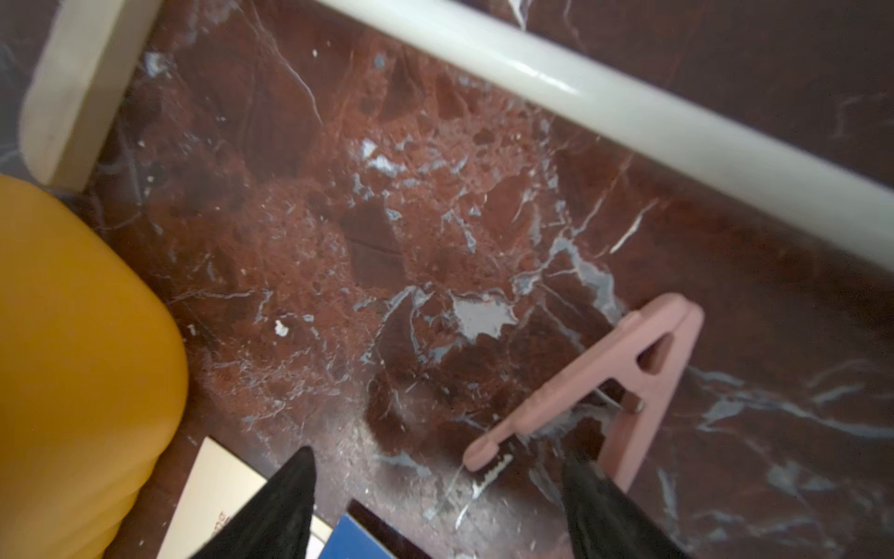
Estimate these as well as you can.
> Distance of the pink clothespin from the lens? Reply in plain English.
The pink clothespin has a depth from the camera of 9.0 cm.
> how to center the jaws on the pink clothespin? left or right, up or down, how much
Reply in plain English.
The end effector points straight at the pink clothespin after shifting 6.5 cm to the right and 3.7 cm up.
